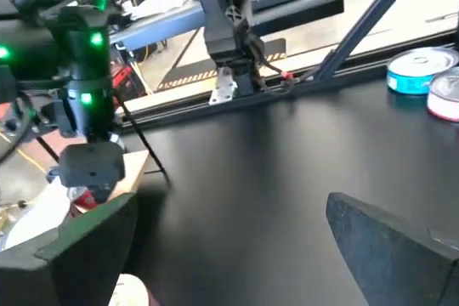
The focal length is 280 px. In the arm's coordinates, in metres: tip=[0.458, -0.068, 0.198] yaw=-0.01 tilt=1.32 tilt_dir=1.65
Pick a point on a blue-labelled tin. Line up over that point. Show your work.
Blue-labelled tin: pixel (416, 65)
Spot straight below the gripper: below the image
Offset right in the image ≈ 0.270 m
Offset up in the image ≈ 0.332 m
Image right, in the arm's axes = (cos(yaw), sin(yaw)) = (cos(-0.01), sin(-0.01)) = (1.000, -0.010)
Image up, in the arm's axes = (-sin(yaw), cos(yaw)) = (0.010, 1.000)
Move = offset right × image right + offset up × image up = 0.270 × (1.000, -0.010) + 0.332 × (0.010, 1.000) = (0.273, 0.329) m
Target = tip + move = (0.458, -0.068) + (0.273, 0.329) = (0.731, 0.261) m
Distance to move = √(0.273² + 0.329²) = 0.428 m
Lined up to begin with (within 0.02 m)? 0.428 ≥ 0.02, so no
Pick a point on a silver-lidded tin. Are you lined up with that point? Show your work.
Silver-lidded tin: pixel (452, 100)
Spot straight below the gripper: below the image
Offset right in the image ≈ 0.257 m
Offset up in the image ≈ 0.235 m
Image right, in the arm's axes = (cos(yaw), sin(yaw)) = (cos(-0.01), sin(-0.01)) = (1.000, -0.010)
Image up, in the arm's axes = (-sin(yaw), cos(yaw)) = (0.010, 1.000)
Move = offset right × image right + offset up × image up = 0.257 × (1.000, -0.010) + 0.235 × (0.010, 1.000) = (0.259, 0.232) m
Target = tip + move = (0.458, -0.068) + (0.259, 0.232) = (0.717, 0.164) m
Distance to move = √(0.259² + 0.232²) = 0.348 m
Lined up (within 0.02 m)? 0.348 ≥ 0.02, so no
